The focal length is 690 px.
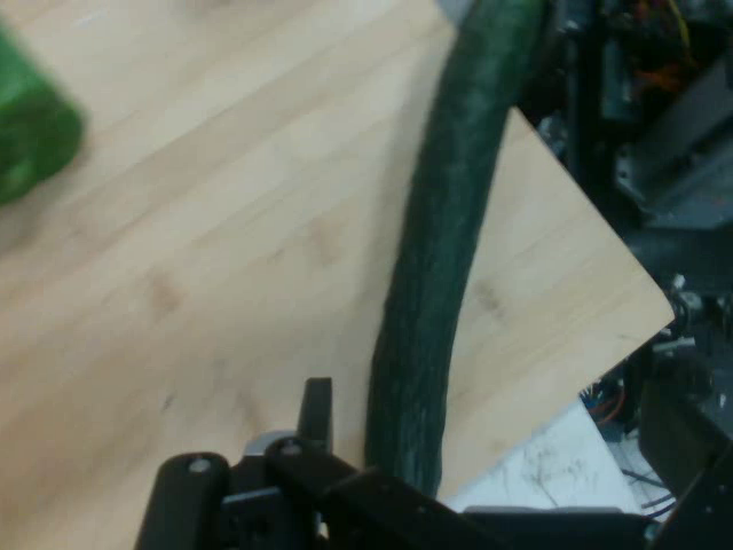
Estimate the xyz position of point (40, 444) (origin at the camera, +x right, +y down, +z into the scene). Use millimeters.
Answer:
(-145, 75, 310)

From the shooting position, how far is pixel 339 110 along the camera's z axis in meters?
0.356

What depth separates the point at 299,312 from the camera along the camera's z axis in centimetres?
33.0

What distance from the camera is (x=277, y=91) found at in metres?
0.357

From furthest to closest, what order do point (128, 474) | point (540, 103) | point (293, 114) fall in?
1. point (540, 103)
2. point (293, 114)
3. point (128, 474)

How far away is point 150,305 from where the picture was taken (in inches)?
12.87

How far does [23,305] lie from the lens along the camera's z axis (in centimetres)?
32.4

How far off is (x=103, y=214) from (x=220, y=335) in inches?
3.23

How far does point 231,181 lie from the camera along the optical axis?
34.4 cm

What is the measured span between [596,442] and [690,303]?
1.555ft

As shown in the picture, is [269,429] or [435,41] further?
[435,41]

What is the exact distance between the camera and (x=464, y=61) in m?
0.329

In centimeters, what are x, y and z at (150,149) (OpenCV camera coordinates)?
(-10.7, -6.2, 34.5)

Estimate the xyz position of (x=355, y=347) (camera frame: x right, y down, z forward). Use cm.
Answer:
(-0.6, 3.5, 32.8)

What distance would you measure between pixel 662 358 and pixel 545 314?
1.484ft

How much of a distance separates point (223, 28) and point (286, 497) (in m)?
0.298

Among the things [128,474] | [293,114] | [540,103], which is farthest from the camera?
[540,103]

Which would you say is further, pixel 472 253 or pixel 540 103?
pixel 540 103

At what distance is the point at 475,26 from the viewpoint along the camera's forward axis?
1.098 feet

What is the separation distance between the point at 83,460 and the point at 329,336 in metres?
0.121

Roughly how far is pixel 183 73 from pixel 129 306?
0.122m

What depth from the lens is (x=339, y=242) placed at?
0.340m

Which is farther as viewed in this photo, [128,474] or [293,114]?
[293,114]
